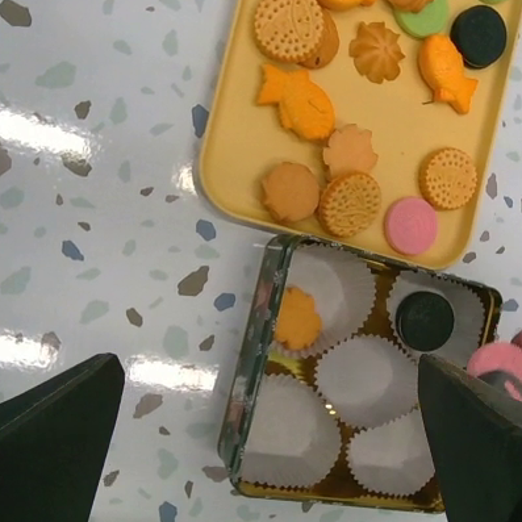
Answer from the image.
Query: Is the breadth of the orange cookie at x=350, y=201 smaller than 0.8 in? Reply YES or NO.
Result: NO.
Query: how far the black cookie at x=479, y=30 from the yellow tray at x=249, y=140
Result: 8.0 in.
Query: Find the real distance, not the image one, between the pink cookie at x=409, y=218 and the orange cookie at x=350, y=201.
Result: 2.3 in.
